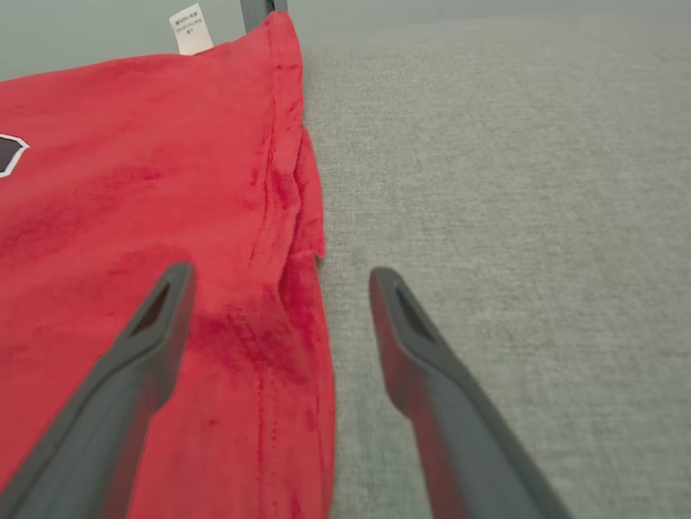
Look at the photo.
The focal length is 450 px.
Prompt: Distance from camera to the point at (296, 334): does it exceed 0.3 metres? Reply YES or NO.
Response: NO

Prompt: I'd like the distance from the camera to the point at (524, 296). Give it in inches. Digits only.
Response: 5.9

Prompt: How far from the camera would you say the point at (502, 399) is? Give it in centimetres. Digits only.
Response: 12.8

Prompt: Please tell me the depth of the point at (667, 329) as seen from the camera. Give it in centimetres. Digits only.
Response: 14.1

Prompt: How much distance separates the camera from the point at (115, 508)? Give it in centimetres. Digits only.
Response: 6.0

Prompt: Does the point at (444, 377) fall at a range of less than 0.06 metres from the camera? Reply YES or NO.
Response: NO

